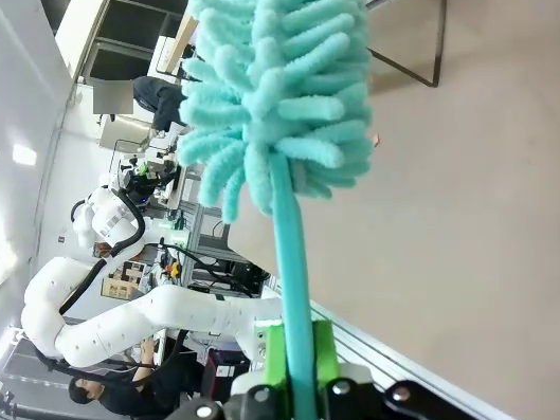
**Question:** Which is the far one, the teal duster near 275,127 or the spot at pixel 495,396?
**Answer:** The spot at pixel 495,396

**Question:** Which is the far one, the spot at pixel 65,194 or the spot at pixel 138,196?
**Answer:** The spot at pixel 65,194

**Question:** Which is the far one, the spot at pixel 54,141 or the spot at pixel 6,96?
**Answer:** The spot at pixel 54,141

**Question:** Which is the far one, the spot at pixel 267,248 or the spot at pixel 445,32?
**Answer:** The spot at pixel 267,248

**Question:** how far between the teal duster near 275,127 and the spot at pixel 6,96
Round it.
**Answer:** 4.14 metres

